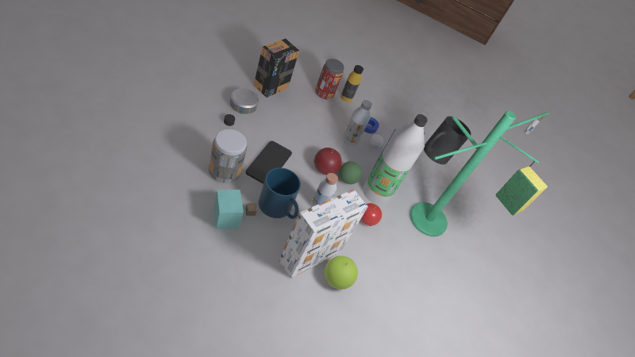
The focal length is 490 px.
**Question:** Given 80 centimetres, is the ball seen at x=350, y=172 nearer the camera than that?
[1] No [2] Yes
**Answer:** 1

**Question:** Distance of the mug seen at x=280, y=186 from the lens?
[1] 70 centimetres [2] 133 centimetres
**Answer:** 2

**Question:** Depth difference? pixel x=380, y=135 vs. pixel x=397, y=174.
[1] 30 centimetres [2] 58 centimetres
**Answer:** 1

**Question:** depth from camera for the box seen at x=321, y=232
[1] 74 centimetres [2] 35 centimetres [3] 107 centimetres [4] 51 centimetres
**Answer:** 3

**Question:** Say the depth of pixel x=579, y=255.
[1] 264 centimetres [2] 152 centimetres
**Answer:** 2

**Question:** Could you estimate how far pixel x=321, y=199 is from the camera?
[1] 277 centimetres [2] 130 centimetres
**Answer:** 2

